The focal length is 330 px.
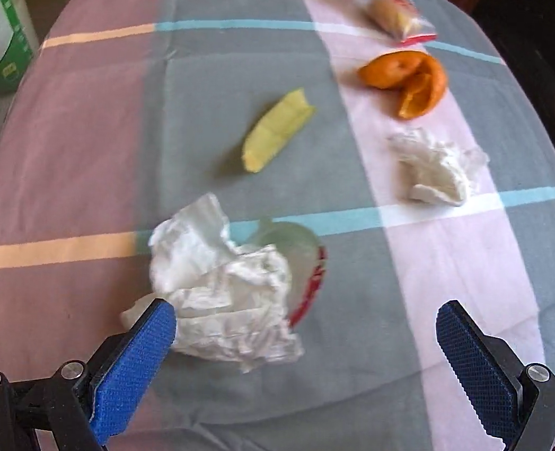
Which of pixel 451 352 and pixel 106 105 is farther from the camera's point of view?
pixel 106 105

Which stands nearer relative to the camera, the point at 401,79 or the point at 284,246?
the point at 284,246

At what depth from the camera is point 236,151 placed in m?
0.214

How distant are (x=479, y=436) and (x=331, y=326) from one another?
5.79 inches

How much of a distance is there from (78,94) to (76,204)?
100mm

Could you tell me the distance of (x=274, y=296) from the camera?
5.62 inches

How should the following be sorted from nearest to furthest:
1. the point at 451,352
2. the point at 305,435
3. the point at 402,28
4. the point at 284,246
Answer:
the point at 451,352
the point at 305,435
the point at 284,246
the point at 402,28

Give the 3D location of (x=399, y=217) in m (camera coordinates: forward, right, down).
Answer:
(0.216, 0.085, -0.005)

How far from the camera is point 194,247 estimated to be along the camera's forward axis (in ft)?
0.534

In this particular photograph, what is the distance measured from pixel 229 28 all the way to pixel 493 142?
11.15 inches

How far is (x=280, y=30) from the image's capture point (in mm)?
271

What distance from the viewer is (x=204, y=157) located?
0.209 meters

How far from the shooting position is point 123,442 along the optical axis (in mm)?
138

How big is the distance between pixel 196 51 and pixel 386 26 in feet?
0.660

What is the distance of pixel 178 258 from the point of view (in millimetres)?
157

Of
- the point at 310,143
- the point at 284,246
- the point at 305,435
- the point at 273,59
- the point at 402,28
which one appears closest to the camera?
the point at 305,435

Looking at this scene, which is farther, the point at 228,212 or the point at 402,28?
the point at 402,28

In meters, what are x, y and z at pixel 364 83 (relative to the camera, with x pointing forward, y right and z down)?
(0.260, 0.076, -0.125)

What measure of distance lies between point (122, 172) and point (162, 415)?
0.493ft

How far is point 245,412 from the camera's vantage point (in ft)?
0.514

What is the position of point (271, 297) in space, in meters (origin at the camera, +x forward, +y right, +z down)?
(0.143, -0.003, 0.032)

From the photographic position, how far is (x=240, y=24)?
0.267m

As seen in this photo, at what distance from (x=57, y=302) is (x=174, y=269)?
86 millimetres
